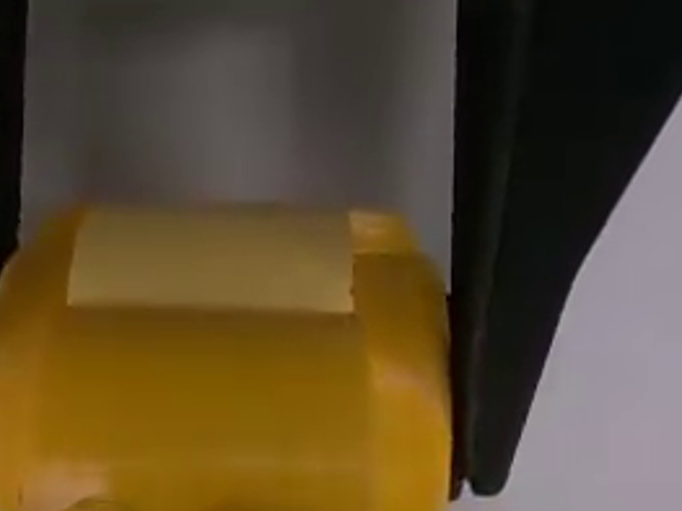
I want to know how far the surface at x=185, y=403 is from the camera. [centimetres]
9.1

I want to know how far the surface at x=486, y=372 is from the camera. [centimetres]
11.0

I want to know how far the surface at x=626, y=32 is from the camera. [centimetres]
8.6

